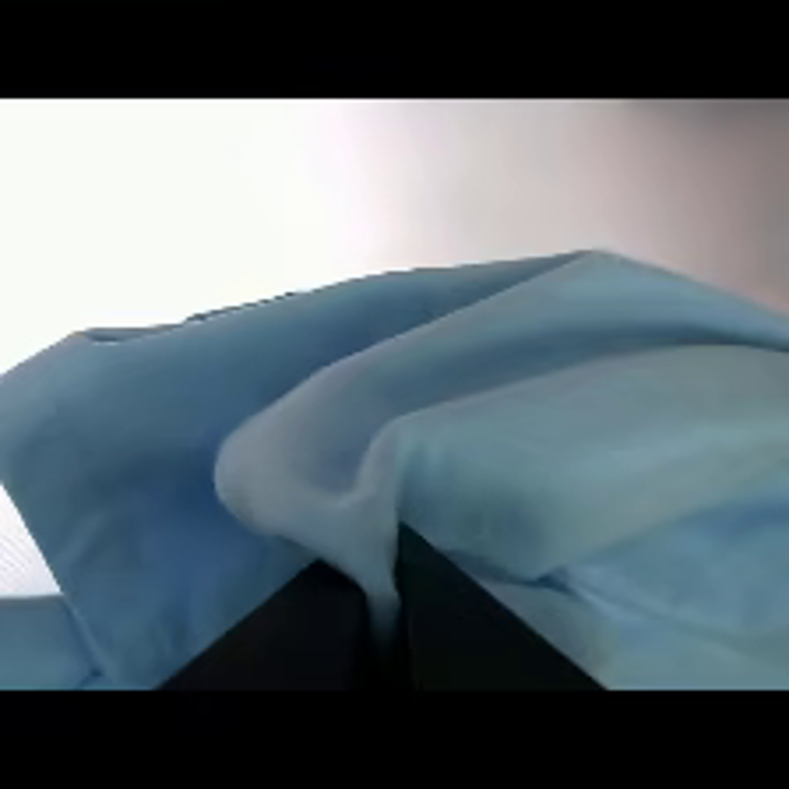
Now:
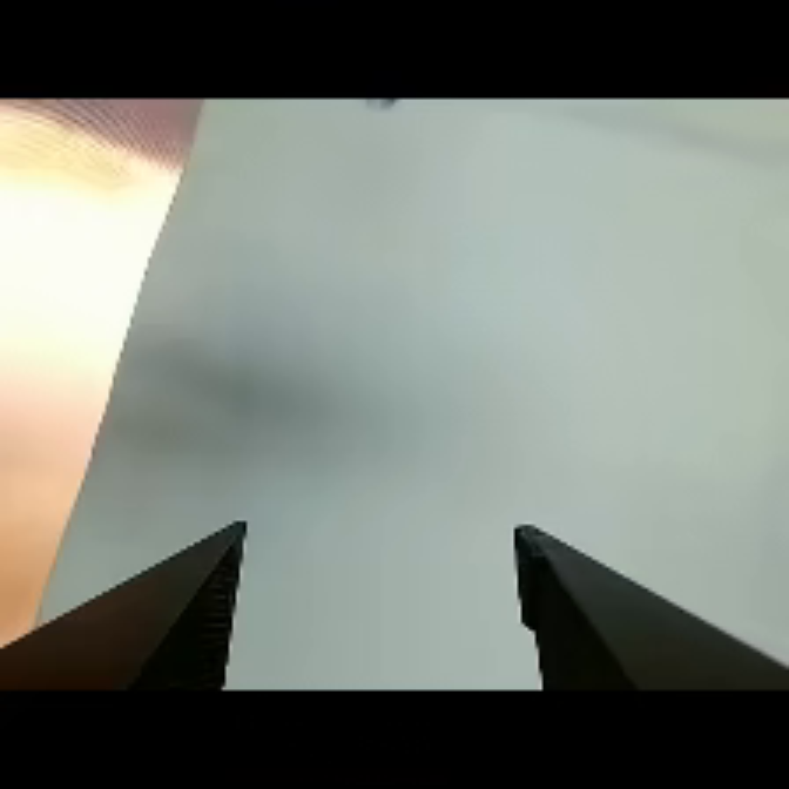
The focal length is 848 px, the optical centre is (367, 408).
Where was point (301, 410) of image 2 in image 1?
out of view
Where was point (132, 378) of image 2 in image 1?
out of view
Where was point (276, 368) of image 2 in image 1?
out of view
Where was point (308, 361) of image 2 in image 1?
out of view
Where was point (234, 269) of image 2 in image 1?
out of view
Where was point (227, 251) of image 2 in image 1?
out of view
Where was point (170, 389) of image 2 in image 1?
out of view
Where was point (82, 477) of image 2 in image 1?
out of view
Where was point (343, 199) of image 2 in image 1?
out of view
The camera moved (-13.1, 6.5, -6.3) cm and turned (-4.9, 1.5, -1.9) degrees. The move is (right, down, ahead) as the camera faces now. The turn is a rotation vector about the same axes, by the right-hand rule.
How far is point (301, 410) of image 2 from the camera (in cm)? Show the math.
Same point in image 1: out of view, so can't triangulate
Depth ~ 32.0 cm
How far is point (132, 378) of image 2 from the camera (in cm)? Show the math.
Same point in image 1: out of view, so can't triangulate
Depth ~ 28.6 cm
